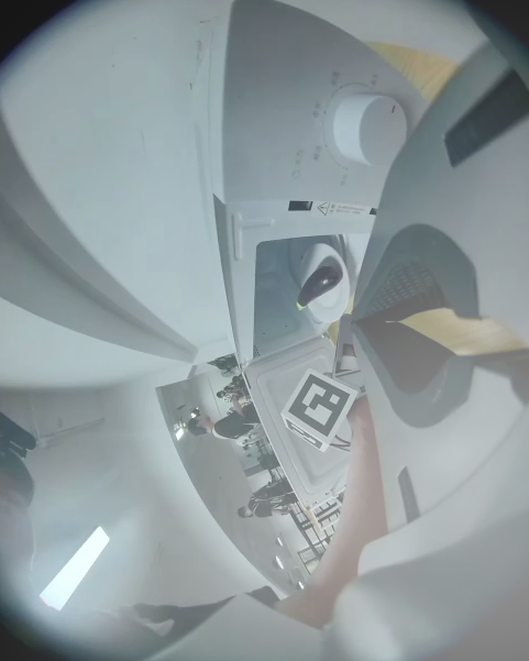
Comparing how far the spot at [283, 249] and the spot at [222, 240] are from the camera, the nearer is the spot at [222, 240].
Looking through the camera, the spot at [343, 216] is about 5.1 in away.
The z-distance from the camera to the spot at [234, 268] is 5.6 in.
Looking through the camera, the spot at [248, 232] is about 4.6 in away.
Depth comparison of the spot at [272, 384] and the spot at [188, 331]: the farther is the spot at [188, 331].
